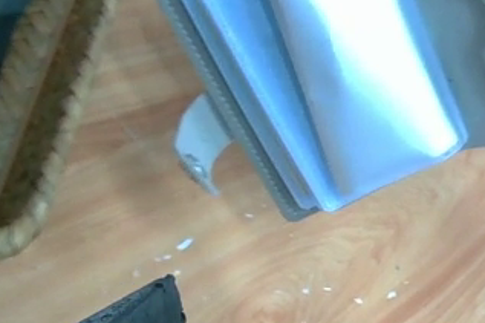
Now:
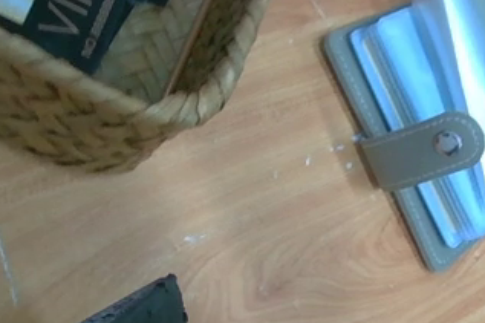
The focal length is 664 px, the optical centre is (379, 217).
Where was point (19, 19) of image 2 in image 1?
out of view
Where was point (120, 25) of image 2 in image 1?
out of view
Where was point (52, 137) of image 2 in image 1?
out of view
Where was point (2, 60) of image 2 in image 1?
out of view
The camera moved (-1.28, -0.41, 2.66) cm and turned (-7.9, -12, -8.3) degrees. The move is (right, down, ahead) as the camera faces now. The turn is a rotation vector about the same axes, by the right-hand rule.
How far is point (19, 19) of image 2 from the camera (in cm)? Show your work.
In image 1: out of view, so can't triangulate
Depth by eye ≈ 18.1 cm
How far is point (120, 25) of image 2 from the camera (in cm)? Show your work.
In image 1: out of view, so can't triangulate
Depth by eye ≈ 20.3 cm
